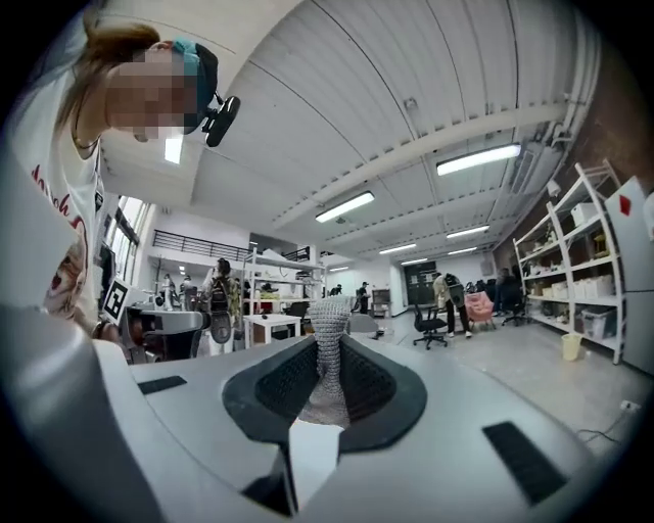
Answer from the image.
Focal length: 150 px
Operator: delta depth the surface at (413, 265) vs the surface at (357, 121), in meters? No need to be exact.
Robot: 3.8 m, approximately.
Operator: From the camera, how far is the surface at (301, 239), in meters? No need to be exact.
Robot: Somewhere near 4.6 m.
Operator: Measure how far the surface at (391, 336) and the surface at (461, 269) are from each other. Use meters. No need to be exact.
Robot: Roughly 3.5 m.
Operator: How far from the camera would you say the surface at (272, 243) is, in meters? No need to be exact.
Robot: I'd say 6.9 m.
Operator: what depth is the surface at (377, 179) at
Use meters. No need to be exact.
Robot: The surface at (377, 179) sits about 2.4 m away.
